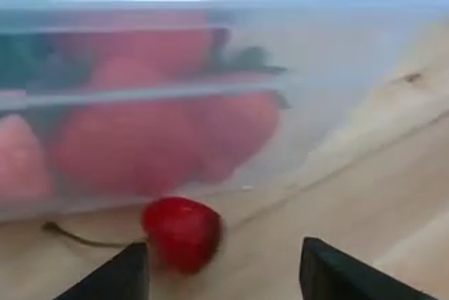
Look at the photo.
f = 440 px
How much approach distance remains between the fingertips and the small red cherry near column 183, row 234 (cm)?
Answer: 1.1 cm
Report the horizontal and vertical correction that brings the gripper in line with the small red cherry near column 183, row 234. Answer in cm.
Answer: 1.0 cm to the left, 0.2 cm up
